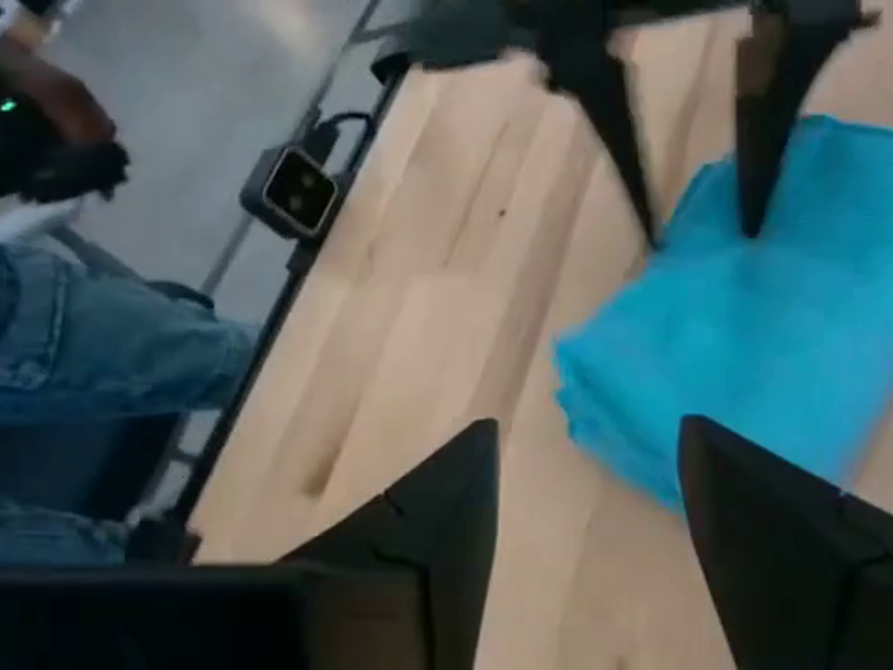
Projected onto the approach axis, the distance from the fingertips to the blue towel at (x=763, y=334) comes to 9.5 centimeters.
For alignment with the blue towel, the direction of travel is right.
